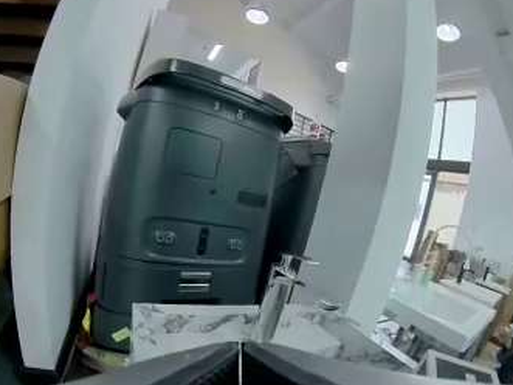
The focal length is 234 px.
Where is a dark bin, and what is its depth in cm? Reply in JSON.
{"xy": [192, 216], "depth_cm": 67.1}
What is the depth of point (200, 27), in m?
3.561
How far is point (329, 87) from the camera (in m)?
4.281
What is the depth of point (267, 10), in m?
3.655
